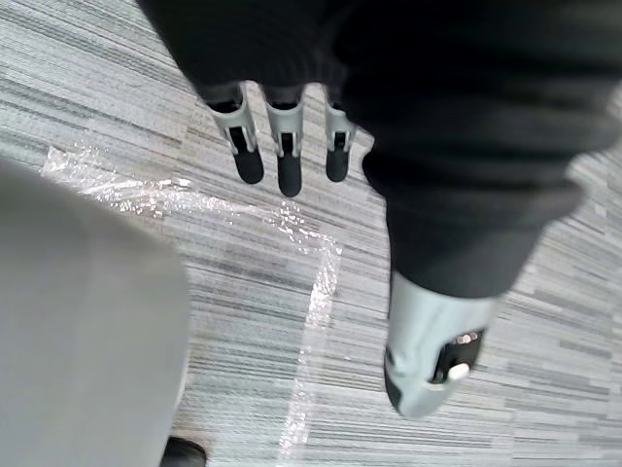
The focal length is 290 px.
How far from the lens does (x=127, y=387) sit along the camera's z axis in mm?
108

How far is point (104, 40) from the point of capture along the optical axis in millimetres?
461

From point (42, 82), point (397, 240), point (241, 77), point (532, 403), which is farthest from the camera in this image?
point (532, 403)

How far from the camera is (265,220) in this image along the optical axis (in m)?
0.530

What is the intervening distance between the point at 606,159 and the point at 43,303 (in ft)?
4.867

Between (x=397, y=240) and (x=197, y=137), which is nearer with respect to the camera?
(x=397, y=240)

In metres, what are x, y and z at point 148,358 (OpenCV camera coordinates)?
(-0.067, 0.046, 0.115)

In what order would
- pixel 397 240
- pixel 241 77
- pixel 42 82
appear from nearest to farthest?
1. pixel 397 240
2. pixel 241 77
3. pixel 42 82

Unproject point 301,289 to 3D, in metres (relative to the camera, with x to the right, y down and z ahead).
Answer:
(-0.033, 0.088, 0.543)

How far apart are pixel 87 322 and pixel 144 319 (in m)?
0.019

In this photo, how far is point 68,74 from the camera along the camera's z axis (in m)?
0.438

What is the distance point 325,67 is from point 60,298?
110 millimetres

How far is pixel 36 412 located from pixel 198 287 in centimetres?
40.2

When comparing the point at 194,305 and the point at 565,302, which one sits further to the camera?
the point at 565,302

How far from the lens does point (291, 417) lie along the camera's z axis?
515 millimetres

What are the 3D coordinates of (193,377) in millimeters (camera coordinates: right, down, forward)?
(-197, 213, 462)

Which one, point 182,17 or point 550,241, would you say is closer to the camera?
point 182,17

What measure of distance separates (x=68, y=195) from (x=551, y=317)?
1.041 meters

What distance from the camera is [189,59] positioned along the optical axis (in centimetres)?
9.5

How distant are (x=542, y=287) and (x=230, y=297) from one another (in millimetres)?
828

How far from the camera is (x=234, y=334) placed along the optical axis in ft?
1.612

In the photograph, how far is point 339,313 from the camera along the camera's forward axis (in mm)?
567

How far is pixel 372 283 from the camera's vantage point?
603mm
